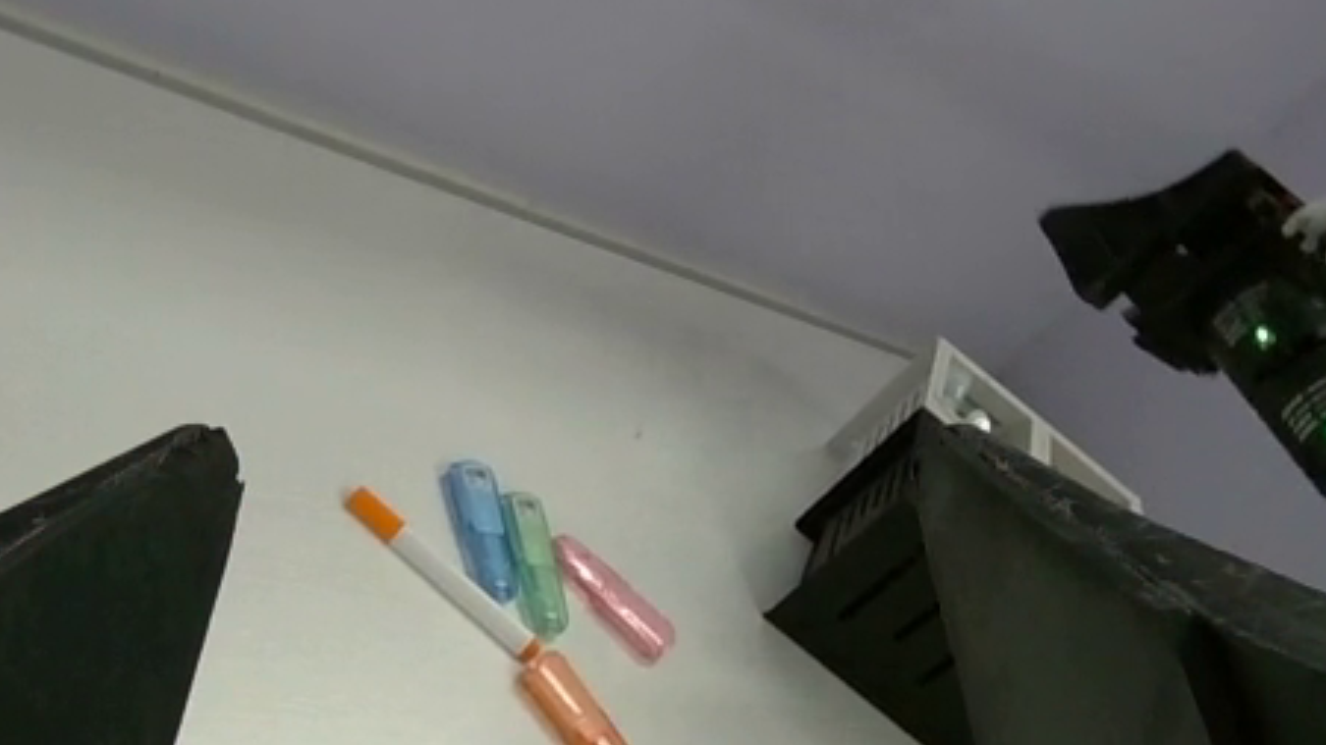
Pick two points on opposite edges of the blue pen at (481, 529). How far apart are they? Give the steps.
True size ≈ 8.0 cm
Endpoints: (463, 464), (502, 603)
Size in pixels = sqrt((502 - 463)^2 + (603 - 464)^2) = 144 px
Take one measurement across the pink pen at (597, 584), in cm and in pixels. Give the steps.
True size ≈ 8.4 cm
Endpoints: (554, 541), (665, 651)
Size in pixels = sqrt((665 - 554)^2 + (651 - 541)^2) = 156 px
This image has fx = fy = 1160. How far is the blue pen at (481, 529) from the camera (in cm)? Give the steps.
Depth = focal length * true size / size in pixels = 1160 * 8.0 / 144 = 64.4 cm
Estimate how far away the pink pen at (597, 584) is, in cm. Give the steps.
Depth = focal length * true size / size in pixels = 1160 * 8.4 / 156 = 62.5 cm
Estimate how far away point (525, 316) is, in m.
0.777
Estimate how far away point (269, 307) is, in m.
0.642
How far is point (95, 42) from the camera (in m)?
0.723
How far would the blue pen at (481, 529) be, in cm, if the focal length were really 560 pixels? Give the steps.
Depth = focal length * true size / size in pixels = 560 * 8.0 / 144 = 31.1 cm
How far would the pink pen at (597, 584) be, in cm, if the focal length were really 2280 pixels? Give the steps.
Depth = focal length * true size / size in pixels = 2280 * 8.4 / 156 = 122.8 cm
